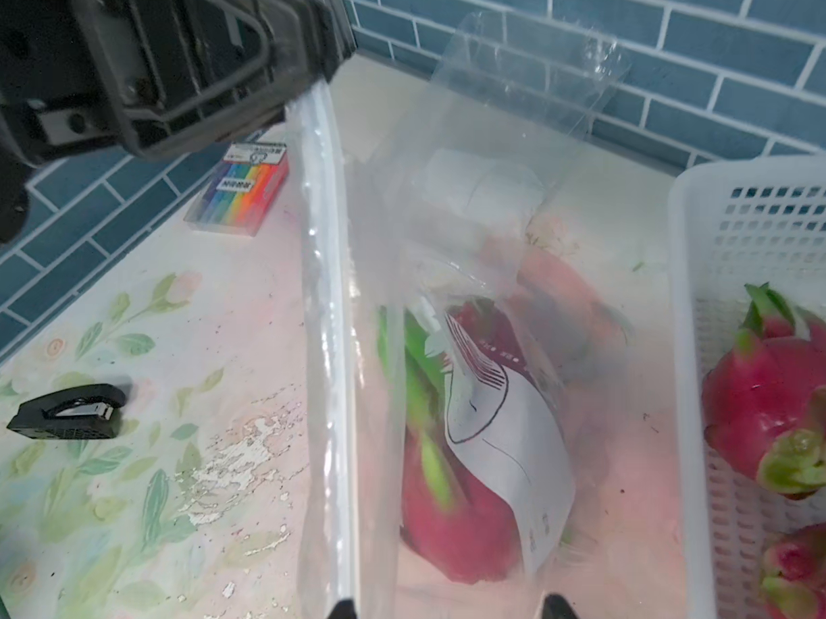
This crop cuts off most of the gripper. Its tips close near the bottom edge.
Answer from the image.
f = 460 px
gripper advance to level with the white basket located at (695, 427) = 16.0cm
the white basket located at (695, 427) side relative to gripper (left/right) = Right
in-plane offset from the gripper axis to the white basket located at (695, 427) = Right by 14.9cm and down by 6.6cm
